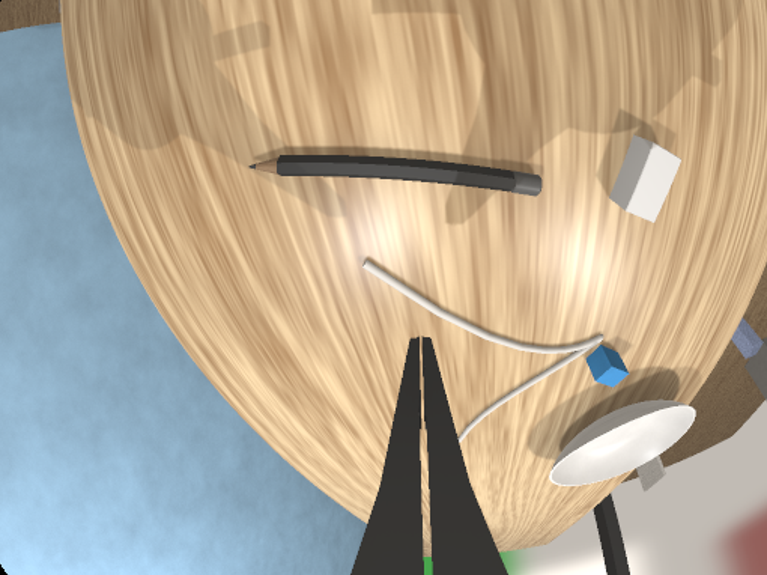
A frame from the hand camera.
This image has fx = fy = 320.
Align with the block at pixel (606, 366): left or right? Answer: right
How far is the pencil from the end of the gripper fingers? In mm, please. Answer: 77
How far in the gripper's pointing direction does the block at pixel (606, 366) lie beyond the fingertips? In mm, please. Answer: 36
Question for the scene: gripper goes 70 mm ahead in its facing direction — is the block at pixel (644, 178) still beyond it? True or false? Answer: false
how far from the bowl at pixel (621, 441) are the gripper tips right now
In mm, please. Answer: 369
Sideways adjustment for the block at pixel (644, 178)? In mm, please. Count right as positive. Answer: 112
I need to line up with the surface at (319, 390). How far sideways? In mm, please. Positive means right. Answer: -87
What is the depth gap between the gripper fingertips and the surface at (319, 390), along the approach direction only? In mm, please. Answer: 66
